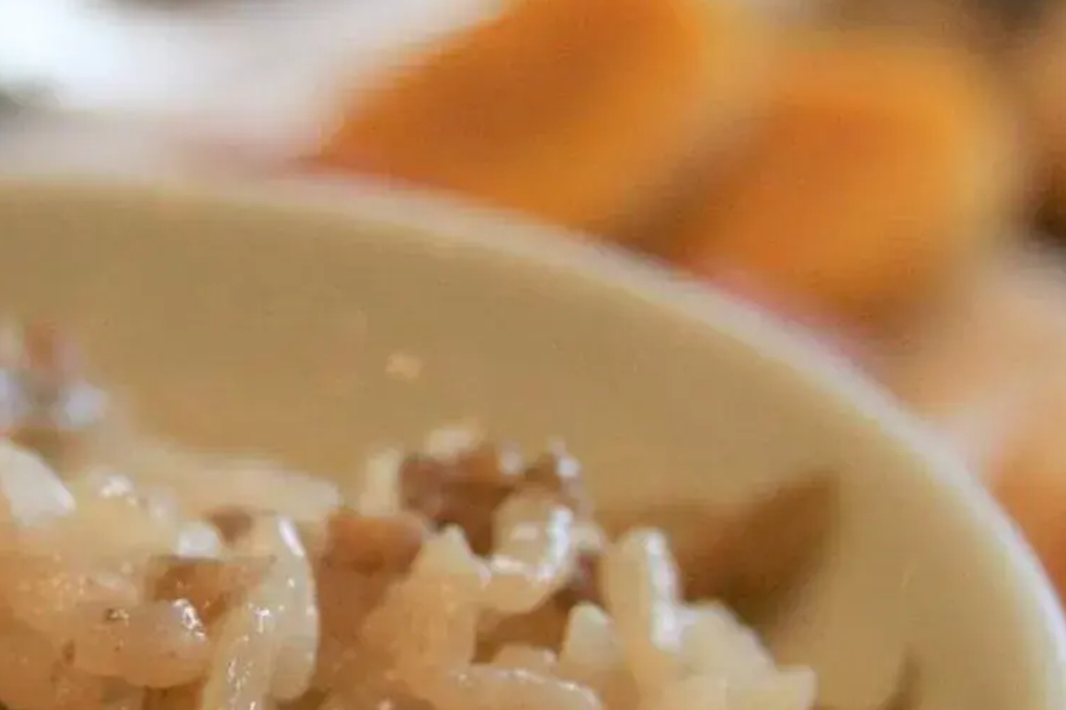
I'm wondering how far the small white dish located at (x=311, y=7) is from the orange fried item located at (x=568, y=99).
approximately 5.6 centimetres
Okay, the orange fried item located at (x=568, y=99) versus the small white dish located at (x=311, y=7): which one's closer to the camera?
the orange fried item
